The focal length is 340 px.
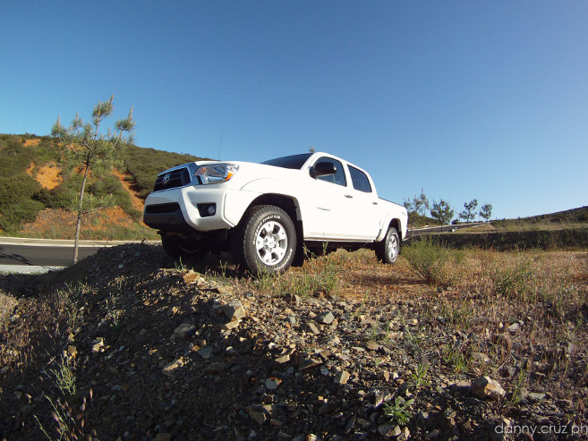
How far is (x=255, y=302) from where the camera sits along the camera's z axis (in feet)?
10.9

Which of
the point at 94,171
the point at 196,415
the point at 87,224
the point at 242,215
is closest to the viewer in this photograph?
the point at 196,415

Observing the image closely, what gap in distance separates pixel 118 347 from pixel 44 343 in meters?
1.20

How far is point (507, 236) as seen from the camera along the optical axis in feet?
61.2

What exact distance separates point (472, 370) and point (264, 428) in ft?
4.30

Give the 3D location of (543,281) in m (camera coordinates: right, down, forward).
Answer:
(3.04, 0.74, 4.17)

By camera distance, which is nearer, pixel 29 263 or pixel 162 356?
pixel 162 356

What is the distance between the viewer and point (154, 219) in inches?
165

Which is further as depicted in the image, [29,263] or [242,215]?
[29,263]

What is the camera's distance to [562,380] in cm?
200

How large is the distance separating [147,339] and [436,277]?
3855 mm

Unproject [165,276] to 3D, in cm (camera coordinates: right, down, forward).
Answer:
(-156, 68, 403)

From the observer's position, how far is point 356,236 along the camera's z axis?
5686 millimetres

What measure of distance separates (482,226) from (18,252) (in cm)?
3549

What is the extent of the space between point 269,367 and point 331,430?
616 mm

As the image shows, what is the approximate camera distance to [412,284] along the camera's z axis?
15.7 feet

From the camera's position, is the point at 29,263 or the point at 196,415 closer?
the point at 196,415

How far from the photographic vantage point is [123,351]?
290 cm

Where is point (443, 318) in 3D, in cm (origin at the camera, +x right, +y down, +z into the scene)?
(135, 88, 307)

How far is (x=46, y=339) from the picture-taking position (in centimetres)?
356

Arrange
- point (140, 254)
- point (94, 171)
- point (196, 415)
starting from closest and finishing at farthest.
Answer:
1. point (196, 415)
2. point (140, 254)
3. point (94, 171)

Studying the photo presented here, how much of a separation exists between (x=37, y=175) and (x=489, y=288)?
121ft

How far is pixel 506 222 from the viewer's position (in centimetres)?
3280
